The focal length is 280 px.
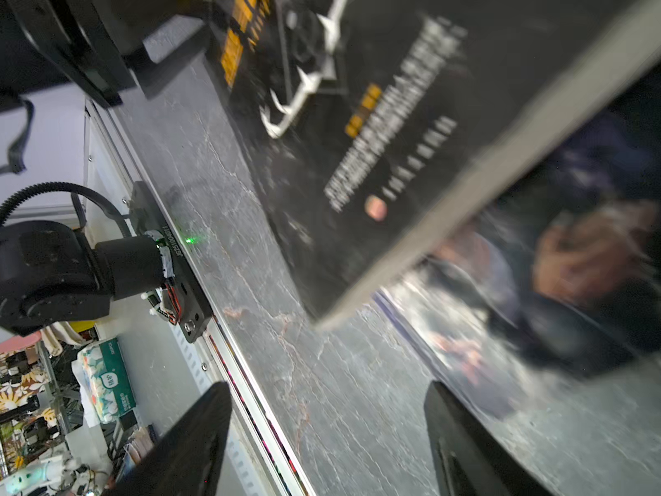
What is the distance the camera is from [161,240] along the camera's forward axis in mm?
323

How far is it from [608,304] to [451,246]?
5.6 cm

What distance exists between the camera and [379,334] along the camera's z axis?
0.17 metres

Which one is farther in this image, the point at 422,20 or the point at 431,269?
the point at 431,269

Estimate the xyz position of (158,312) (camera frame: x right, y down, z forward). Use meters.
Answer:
(-0.235, 0.082, 0.379)

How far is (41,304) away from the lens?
22.8 cm

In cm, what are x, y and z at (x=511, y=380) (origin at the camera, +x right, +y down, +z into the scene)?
(8.1, 5.5, 12.9)

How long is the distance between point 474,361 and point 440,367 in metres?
0.02

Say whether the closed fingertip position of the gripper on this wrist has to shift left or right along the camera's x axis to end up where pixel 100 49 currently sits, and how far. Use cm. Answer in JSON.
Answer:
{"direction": "left", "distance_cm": 10.5}

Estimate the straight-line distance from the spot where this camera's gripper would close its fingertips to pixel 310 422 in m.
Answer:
0.16

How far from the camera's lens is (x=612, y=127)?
9.2 cm

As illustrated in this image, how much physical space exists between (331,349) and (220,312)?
0.485ft

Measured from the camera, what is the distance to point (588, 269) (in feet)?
0.34

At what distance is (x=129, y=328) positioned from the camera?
0.51 metres

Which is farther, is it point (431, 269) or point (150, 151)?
point (150, 151)

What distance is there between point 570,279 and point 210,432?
5.28 inches

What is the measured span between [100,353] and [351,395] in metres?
0.60

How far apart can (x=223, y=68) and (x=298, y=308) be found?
15.4 centimetres

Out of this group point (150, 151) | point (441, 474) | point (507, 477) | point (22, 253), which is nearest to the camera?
point (507, 477)

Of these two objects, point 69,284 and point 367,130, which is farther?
point 69,284

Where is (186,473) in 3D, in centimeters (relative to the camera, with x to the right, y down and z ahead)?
(-3.6, 5.2, 7.0)

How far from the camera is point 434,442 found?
0.289 feet

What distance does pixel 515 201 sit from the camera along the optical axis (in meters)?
0.11

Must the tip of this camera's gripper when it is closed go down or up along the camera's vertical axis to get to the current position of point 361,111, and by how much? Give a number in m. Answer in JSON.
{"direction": "up", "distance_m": 0.091}

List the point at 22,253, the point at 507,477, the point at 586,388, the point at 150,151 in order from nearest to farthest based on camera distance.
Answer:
the point at 507,477 < the point at 586,388 < the point at 22,253 < the point at 150,151

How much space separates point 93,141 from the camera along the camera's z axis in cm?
44.1

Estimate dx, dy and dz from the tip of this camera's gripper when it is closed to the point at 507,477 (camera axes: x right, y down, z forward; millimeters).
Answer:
(40, -3, -36)
